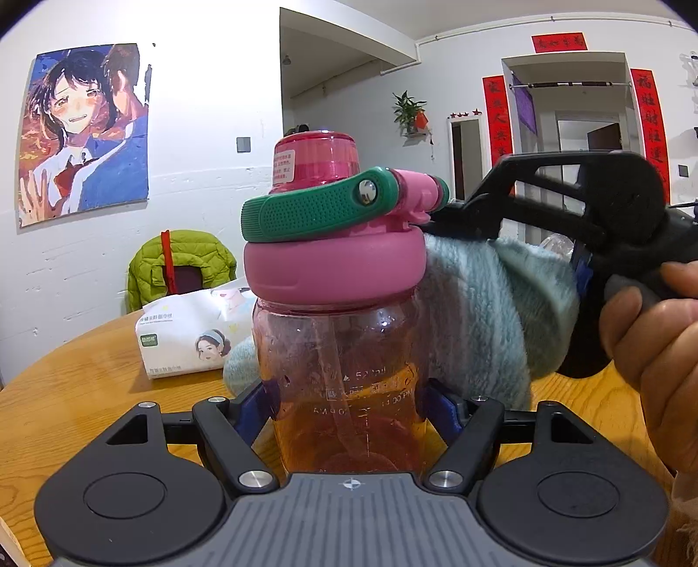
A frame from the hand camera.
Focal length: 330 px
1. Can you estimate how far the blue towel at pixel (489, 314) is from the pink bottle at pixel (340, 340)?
Best guess: 0.059 m.
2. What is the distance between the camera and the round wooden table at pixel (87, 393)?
I'd estimate 0.256 m.
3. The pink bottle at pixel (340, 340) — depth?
The depth is 0.112 m.
